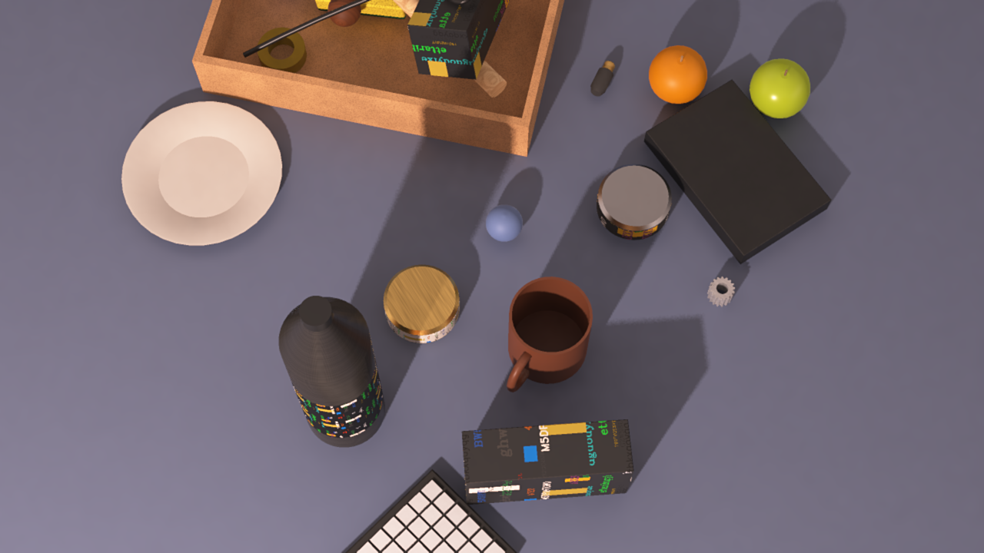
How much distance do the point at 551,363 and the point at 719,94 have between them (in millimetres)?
411

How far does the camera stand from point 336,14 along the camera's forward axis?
1.77 meters

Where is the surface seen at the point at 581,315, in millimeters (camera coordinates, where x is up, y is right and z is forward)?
(-43, 99, 1654)

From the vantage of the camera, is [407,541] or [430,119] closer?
[407,541]

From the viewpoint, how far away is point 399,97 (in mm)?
1722

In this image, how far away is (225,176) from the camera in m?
1.76

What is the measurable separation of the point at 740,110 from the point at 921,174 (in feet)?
0.74

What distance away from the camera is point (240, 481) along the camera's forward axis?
1.63m

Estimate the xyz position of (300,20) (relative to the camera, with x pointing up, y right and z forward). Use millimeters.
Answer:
(316, -235, 1844)

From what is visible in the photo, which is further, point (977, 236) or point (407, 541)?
point (977, 236)

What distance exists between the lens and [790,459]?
1640mm

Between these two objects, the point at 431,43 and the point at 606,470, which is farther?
the point at 431,43

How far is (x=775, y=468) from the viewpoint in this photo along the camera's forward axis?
163.6cm

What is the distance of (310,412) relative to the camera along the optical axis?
60.91 inches

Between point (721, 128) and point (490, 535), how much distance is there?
0.55m

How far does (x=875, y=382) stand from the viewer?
5.490 feet

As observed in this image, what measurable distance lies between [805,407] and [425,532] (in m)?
0.44
